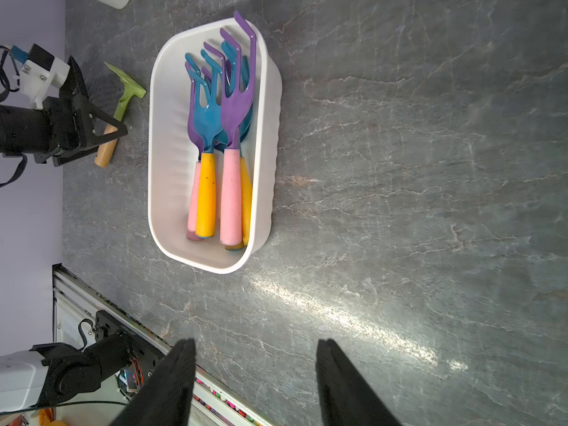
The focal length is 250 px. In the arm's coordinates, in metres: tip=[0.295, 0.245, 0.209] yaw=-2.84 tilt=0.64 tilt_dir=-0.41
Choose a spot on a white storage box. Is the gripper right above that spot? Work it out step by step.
White storage box: at (171, 149)
Going straight down, the gripper lands at: (344, 255)
Offset right in the image ≈ -0.219 m
Offset up in the image ≈ 0.117 m
Image right, in the arm's axes = (cos(yaw), sin(yaw)) = (cos(-2.84), sin(-2.84)) = (-0.955, -0.297)
Image up, in the arm's axes = (-sin(yaw), cos(yaw)) = (0.297, -0.955)
Move = offset right × image right + offset up × image up = -0.219 × (-0.955, -0.297) + 0.117 × (0.297, -0.955) = (0.244, -0.047) m
Target = tip + move = (0.295, 0.245) + (0.244, -0.047) = (0.539, 0.198) m
Length of the move = √(0.244² + (-0.047)²) = 0.248 m
Lined up (within 0.02 m)? 0.248 ≥ 0.02, so no
